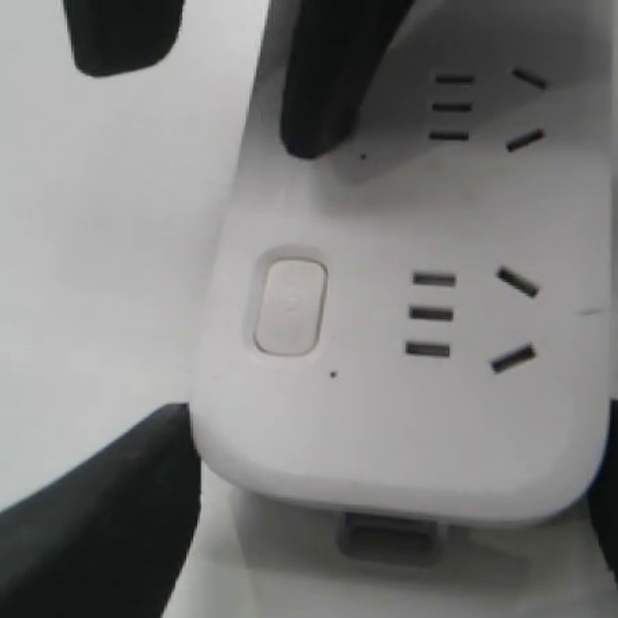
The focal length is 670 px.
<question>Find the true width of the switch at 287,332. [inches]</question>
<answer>0.4 in</answer>
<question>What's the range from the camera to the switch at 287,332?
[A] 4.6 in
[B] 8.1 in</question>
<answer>[A] 4.6 in</answer>
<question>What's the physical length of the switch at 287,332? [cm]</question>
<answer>1.7 cm</answer>
